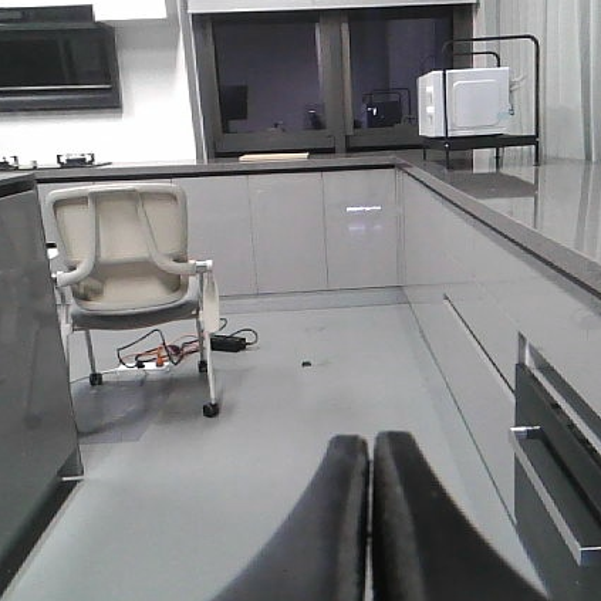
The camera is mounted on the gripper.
Give your best guess for how wide the white microwave is. Roughly is fine. Spell it out.
Answer:
twenty-five centimetres
How much distance separates the camera from the white microwave? Roughly is fine. Spell it out.
Answer:
two hundred seventy-two centimetres
Estimate the actual length of the white microwave. Roughly is fine. Spell it out.
Answer:
thirty-eight centimetres
